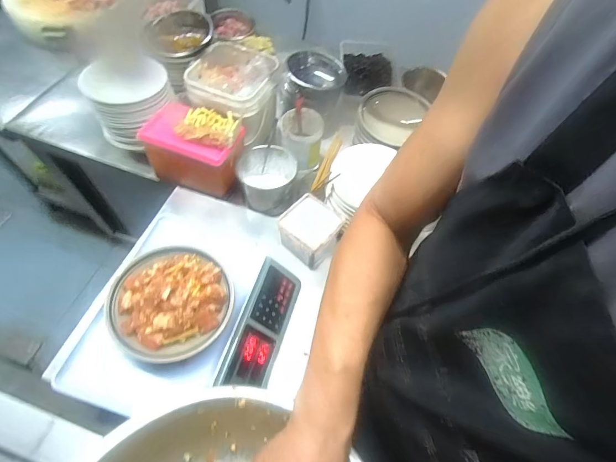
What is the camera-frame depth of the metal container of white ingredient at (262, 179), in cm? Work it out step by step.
Edge pixels: (267, 144), (267, 213)
Actual size parallel to the image plane ≈ 17.9 cm
Size in pixels = 213 − 144 = 69 px
Focal length ≈ 340 px
Distance from the camera = focal length × actual size ÷ size in pixels = 340 × 17.9 ÷ 69 = 88.2 cm
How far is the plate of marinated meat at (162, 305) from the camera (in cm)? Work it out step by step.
Edge pixels: (105, 305), (232, 305)
Actual size parallel to the image plane ≈ 20.9 cm
Size in pixels = 232 − 105 = 127 px
Distance from the camera = focal length × actual size ÷ size in pixels = 340 × 20.9 ÷ 127 = 56.0 cm
